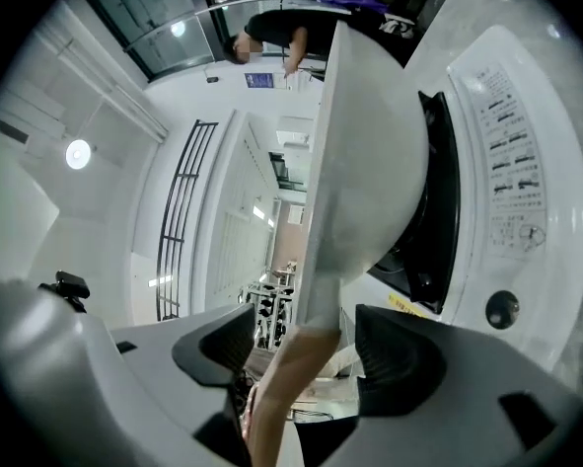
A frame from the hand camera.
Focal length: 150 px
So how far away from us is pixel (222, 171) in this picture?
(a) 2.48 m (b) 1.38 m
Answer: a
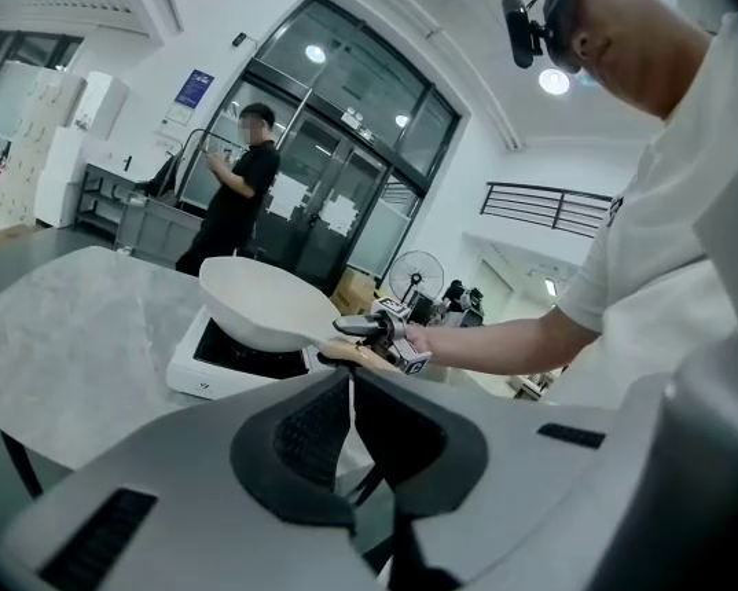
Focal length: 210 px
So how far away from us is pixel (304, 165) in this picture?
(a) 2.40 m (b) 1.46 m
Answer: a
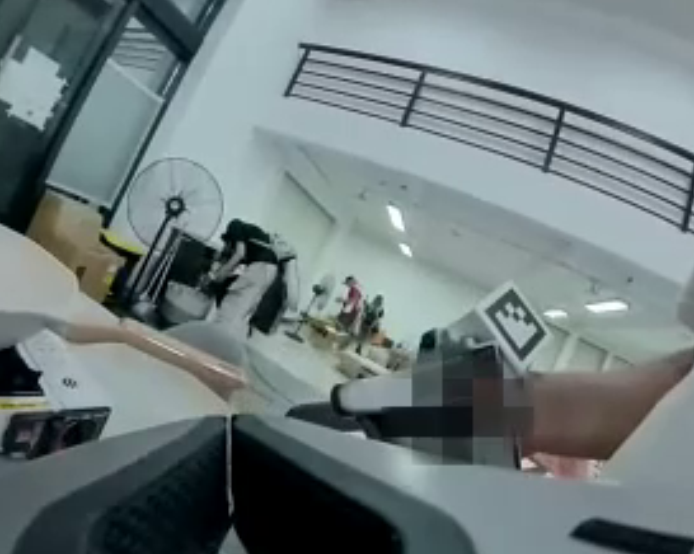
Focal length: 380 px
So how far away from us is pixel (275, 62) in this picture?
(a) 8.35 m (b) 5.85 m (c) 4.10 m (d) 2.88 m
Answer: c
